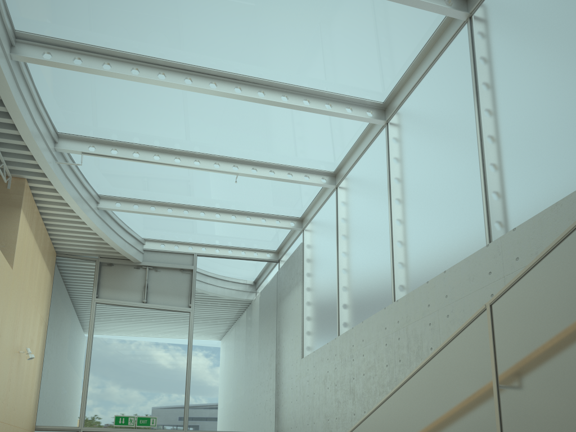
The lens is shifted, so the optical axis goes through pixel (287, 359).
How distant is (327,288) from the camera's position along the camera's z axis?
26.7 ft

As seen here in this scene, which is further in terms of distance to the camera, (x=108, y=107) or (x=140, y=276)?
(x=140, y=276)

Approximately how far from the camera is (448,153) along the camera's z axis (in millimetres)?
5065

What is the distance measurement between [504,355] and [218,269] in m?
9.42

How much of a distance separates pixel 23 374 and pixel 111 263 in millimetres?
3288

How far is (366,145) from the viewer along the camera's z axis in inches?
275

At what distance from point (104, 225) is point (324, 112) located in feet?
15.4

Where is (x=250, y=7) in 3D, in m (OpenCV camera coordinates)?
(-0.39, -3.61, 4.90)

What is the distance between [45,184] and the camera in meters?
7.17

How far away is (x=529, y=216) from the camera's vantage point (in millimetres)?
3913

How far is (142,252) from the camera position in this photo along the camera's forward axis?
10270mm

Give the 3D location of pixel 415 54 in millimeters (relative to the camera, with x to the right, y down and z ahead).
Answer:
(1505, -3577, 5618)

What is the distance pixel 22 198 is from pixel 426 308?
588cm

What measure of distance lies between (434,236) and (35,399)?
7.53m

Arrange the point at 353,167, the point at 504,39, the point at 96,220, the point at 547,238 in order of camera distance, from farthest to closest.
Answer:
the point at 96,220
the point at 353,167
the point at 504,39
the point at 547,238

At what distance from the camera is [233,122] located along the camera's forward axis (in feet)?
21.8

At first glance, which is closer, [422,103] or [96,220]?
[422,103]

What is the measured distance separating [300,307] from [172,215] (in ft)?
9.64

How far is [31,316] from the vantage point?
26.1ft

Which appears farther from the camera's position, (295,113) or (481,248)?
(295,113)

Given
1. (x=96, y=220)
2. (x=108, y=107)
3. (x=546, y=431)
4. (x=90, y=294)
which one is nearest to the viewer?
(x=546, y=431)

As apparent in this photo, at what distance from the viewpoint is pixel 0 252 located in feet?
19.9

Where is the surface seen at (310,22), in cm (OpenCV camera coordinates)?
(24, -360, 512)
